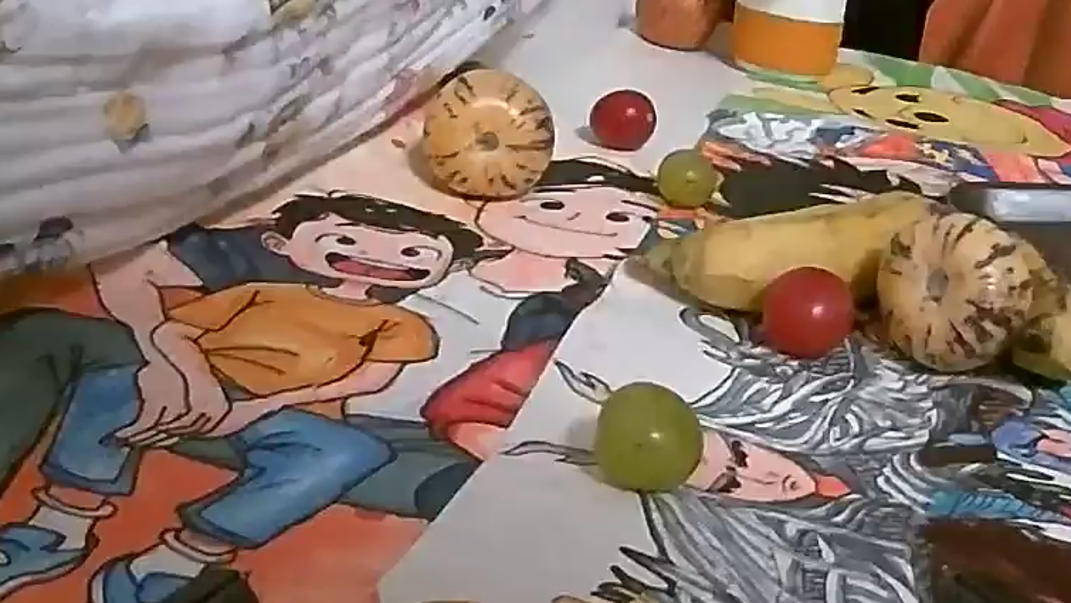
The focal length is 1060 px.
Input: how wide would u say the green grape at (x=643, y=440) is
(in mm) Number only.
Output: 25
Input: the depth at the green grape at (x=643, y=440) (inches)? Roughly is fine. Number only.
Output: 10
